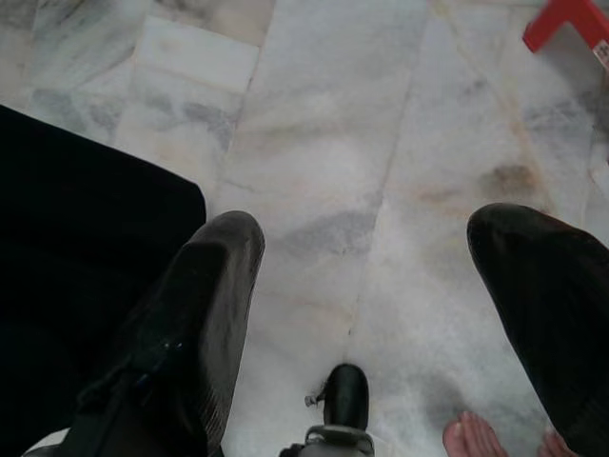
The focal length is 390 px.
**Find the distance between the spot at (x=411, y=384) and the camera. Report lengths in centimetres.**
61.5 centimetres

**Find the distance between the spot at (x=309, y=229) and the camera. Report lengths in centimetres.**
69.8 centimetres

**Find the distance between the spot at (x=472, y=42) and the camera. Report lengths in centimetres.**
71.1 centimetres

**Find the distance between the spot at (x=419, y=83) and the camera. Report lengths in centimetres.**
71.6 centimetres

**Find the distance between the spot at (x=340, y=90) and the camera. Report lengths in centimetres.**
74.2 centimetres

